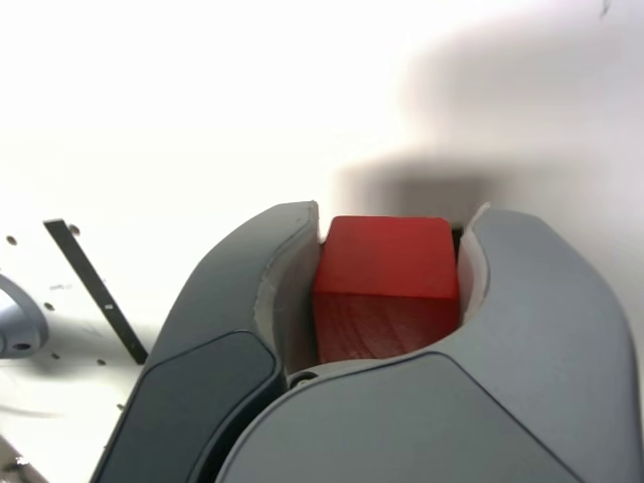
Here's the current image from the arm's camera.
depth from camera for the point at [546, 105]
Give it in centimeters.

about 18.2 centimeters

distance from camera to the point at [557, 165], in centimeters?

about 19.6 centimeters

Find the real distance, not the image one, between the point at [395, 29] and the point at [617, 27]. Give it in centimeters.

about 9.1 centimeters

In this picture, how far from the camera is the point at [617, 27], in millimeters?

about 162 millimeters

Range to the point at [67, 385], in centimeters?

about 40.1 centimeters

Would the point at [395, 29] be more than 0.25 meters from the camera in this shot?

no

